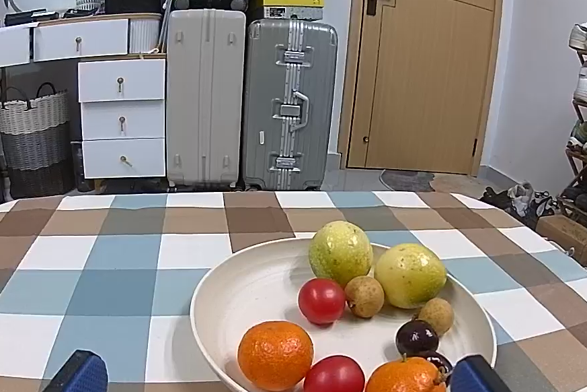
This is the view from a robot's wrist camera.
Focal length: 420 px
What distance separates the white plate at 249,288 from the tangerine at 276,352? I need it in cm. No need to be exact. 12 centimetres
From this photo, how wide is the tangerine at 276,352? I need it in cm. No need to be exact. 5 centimetres
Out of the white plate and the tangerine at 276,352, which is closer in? The tangerine
